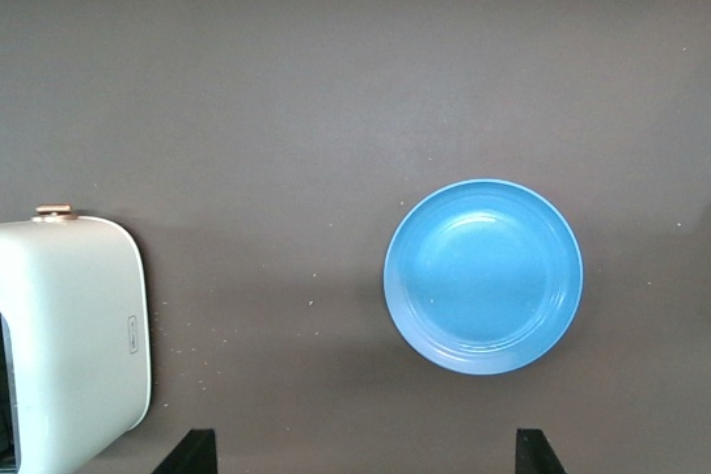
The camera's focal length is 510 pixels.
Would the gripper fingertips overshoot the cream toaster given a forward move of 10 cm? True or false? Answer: false
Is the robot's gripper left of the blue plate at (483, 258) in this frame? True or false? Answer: true
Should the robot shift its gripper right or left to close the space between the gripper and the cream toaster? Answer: left
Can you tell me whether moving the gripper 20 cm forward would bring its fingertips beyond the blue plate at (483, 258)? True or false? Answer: false
